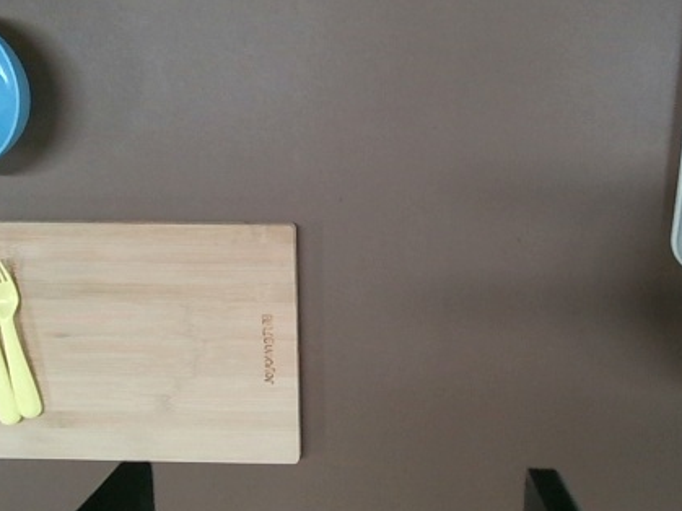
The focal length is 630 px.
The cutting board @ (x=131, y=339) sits 605 mm from the camera.
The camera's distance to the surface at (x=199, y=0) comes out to 547 mm.
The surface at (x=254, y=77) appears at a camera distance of 558 mm.
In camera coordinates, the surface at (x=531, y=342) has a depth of 596 mm.
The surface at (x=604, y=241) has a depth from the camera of 572 mm.
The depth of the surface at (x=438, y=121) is 557 mm.
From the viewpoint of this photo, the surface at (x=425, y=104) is 555 mm away.
